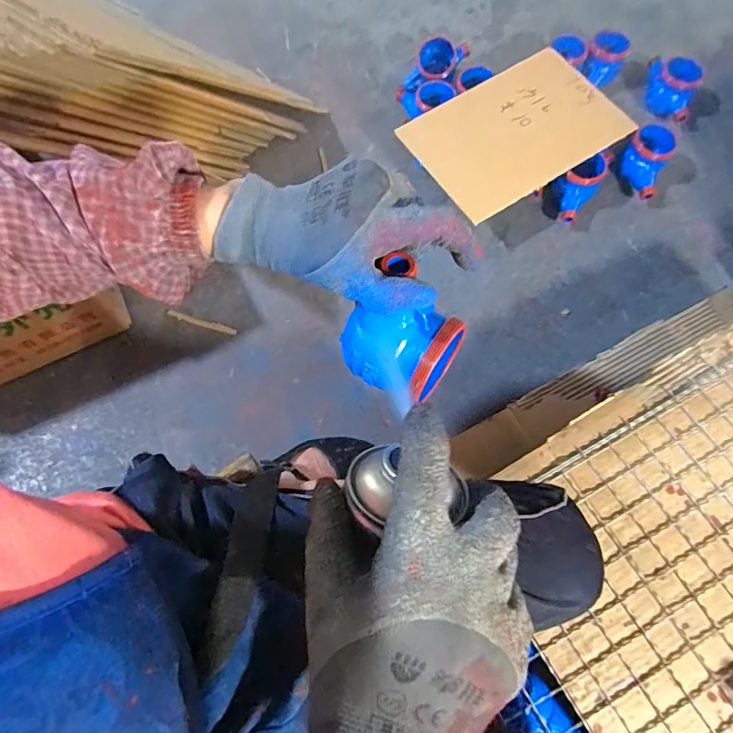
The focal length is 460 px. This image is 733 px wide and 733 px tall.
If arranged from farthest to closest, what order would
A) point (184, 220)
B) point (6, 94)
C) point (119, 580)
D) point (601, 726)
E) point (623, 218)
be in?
point (623, 218), point (6, 94), point (601, 726), point (184, 220), point (119, 580)

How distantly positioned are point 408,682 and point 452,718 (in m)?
0.026

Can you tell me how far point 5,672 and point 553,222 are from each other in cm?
97.0

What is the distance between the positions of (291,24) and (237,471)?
1.079 metres

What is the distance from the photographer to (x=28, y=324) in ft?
2.287

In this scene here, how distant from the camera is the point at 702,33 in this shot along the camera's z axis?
1067mm

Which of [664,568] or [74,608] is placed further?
[664,568]

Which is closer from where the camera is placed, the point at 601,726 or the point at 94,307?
the point at 601,726

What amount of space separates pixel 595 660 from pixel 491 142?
2.679 feet

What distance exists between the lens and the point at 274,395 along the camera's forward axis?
0.809 meters

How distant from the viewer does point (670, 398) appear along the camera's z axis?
1.917 feet

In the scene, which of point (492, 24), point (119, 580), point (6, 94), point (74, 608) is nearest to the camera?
point (74, 608)

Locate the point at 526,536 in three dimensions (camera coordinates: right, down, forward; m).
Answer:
(0.138, 0.147, 0.398)

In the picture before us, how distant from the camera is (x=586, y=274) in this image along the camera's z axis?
0.864 meters

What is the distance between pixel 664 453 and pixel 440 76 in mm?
823

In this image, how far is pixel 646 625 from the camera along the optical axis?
0.500 m

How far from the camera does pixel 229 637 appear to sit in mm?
321

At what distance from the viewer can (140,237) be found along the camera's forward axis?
27.1 cm

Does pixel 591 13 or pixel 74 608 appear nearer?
pixel 74 608

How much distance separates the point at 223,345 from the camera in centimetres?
82.6

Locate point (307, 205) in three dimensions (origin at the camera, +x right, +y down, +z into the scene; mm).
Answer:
(-36, -98, 282)

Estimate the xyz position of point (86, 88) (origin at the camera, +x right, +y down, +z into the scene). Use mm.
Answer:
(-357, -355, 587)

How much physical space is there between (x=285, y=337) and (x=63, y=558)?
62.8 centimetres
